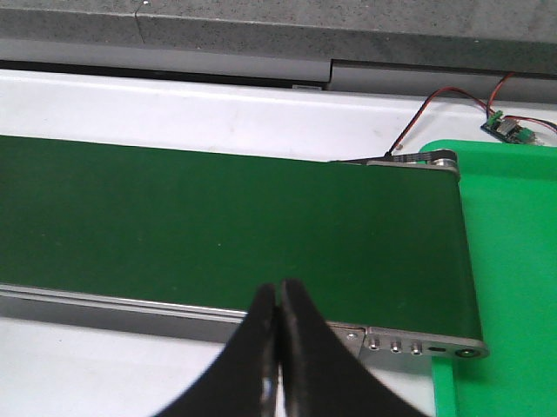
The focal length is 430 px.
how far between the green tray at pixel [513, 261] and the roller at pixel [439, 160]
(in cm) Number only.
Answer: 11.5
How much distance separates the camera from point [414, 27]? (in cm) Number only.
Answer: 46.6
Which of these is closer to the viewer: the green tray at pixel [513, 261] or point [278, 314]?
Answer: point [278, 314]
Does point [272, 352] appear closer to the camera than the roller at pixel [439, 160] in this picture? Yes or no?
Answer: Yes
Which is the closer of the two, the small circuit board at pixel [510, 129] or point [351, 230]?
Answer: point [351, 230]
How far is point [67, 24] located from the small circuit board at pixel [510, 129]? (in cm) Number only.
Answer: 52.6
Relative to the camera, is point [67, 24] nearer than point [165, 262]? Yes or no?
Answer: No
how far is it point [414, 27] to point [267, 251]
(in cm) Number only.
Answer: 30.6
